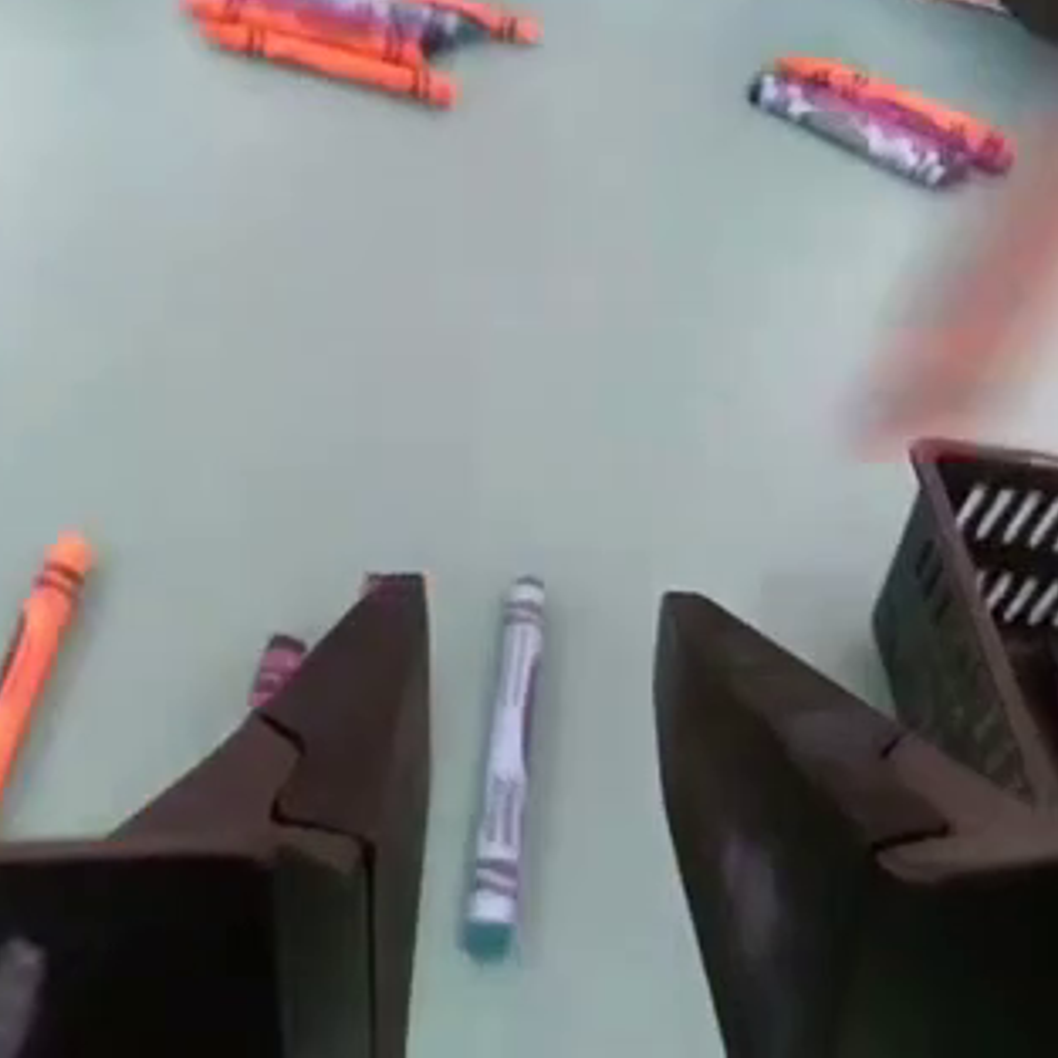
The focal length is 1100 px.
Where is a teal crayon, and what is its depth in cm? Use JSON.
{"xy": [505, 755], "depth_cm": 22.3}
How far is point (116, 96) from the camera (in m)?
0.353
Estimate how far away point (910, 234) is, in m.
0.396
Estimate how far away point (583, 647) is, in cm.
25.1
